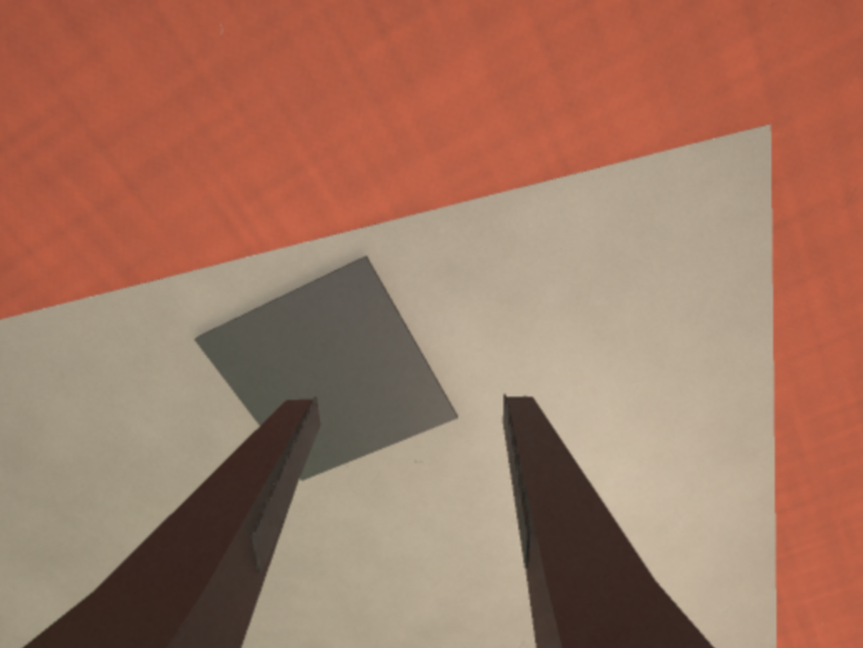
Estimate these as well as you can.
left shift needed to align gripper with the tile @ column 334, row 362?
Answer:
yes
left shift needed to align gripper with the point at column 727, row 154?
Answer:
no
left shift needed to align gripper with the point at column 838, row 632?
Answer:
no
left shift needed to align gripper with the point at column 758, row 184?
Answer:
no
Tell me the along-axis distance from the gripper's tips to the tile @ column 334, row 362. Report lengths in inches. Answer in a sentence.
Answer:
The fingertips would draw level with the tile @ column 334, row 362 after a forward move of 3.4 in.
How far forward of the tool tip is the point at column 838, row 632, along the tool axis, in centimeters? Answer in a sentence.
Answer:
The along-axis distance from the fingertips to the point at column 838, row 632 works out to 8.6 cm.
